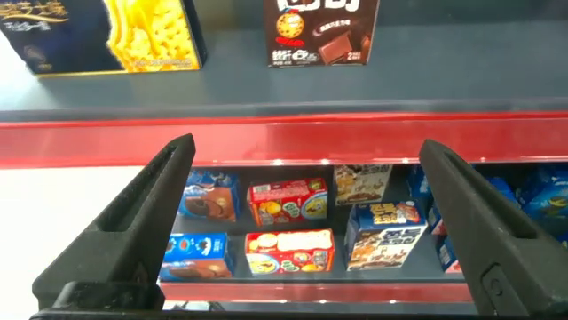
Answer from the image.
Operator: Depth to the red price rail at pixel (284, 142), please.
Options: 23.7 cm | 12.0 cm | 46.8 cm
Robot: 23.7 cm
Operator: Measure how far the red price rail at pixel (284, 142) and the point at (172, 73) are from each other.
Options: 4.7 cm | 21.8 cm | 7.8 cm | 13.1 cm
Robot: 13.1 cm
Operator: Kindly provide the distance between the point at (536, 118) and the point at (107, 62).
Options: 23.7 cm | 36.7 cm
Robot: 36.7 cm
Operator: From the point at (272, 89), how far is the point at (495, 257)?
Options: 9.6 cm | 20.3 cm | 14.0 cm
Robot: 20.3 cm
